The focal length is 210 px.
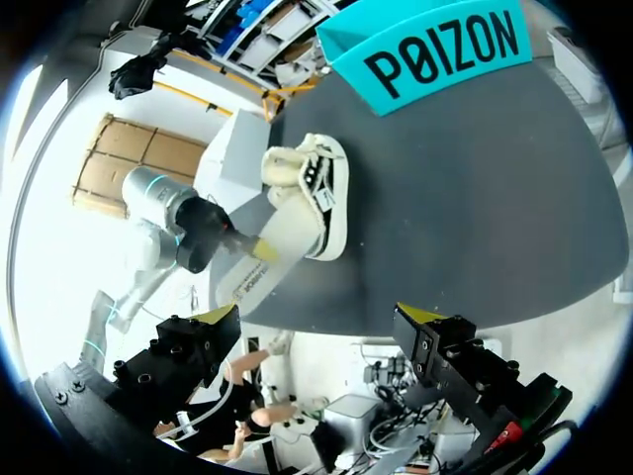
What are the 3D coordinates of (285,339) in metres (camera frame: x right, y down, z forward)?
(-0.240, 0.787, 1.420)

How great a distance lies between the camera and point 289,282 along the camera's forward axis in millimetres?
436

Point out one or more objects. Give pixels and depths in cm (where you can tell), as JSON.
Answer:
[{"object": "insole", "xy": [287, 243], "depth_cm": 31.0}, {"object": "shoebox", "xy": [435, 49]}, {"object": "shoe", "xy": [319, 187], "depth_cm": 33.4}]

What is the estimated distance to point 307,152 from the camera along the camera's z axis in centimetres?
34.8

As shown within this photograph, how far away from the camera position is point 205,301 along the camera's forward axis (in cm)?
116.2

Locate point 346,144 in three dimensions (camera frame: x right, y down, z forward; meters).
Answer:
(0.060, -0.183, 0.400)

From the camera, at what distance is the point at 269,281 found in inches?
11.56

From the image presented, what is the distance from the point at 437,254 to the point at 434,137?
0.607 ft

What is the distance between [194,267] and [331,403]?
39.17 inches

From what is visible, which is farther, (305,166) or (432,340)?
(305,166)

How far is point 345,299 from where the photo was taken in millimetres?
333

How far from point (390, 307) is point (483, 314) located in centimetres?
13.6

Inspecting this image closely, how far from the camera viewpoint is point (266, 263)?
0.298 meters

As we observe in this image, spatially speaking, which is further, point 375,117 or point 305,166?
point 375,117

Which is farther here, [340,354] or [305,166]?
[340,354]

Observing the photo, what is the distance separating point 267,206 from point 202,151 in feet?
4.742

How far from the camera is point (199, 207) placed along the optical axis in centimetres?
29.5

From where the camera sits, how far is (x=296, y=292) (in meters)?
0.416
